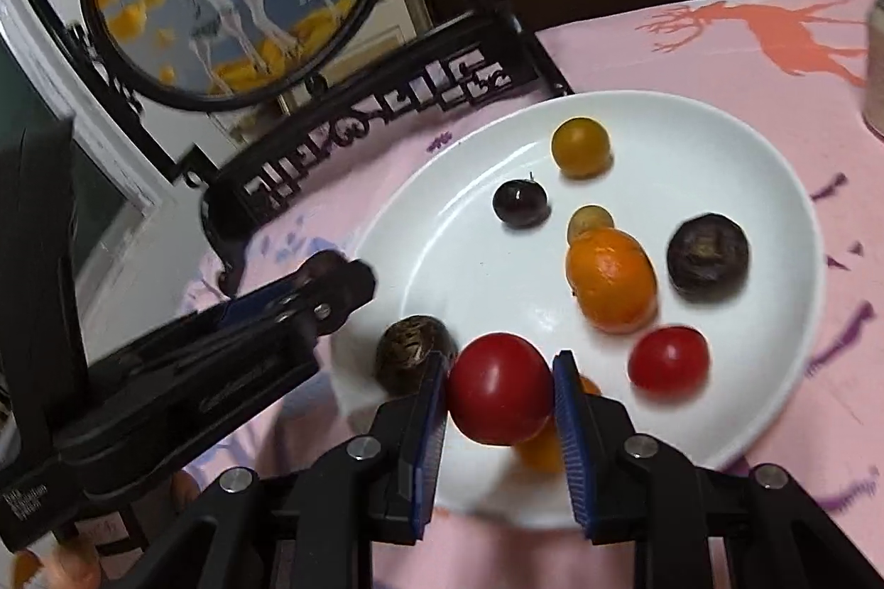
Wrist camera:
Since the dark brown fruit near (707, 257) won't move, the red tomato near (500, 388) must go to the right in the image to meet it.
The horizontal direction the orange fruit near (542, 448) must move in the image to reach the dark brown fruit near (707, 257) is right.
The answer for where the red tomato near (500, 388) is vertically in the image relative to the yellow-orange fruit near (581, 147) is down.
